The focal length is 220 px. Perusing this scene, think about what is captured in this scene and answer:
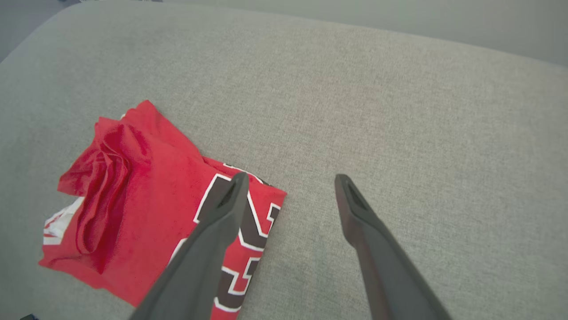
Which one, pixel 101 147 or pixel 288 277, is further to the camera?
pixel 101 147

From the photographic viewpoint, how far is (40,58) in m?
0.364

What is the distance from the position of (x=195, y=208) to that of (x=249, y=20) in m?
0.304

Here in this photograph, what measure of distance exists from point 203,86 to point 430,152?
27.3 cm

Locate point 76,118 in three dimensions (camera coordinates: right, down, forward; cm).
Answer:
(-28.0, -5.4, 28.6)

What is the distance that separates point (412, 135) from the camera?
226mm

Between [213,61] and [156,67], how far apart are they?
0.275ft

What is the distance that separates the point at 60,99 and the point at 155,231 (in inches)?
11.24

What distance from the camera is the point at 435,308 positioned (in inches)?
2.03

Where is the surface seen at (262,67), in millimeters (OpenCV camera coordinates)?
(-27, -118, 285)

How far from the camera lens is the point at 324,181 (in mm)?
214

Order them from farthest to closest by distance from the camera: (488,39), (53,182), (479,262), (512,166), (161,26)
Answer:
(488,39) > (161,26) > (53,182) > (512,166) > (479,262)

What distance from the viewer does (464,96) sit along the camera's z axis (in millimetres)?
244

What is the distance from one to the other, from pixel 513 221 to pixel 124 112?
17.20 inches

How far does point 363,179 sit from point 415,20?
41.2cm

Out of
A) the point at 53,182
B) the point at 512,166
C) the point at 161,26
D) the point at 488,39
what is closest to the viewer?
the point at 512,166

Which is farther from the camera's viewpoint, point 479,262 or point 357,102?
point 357,102

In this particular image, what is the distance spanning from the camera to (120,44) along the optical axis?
34.3 cm

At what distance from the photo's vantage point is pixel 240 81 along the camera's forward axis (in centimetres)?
27.7

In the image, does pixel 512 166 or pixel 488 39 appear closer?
pixel 512 166

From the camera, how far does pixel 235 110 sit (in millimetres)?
258

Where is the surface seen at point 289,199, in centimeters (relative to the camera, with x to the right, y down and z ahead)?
(0.7, 4.0, 21.1)

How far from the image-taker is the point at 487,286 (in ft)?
0.556
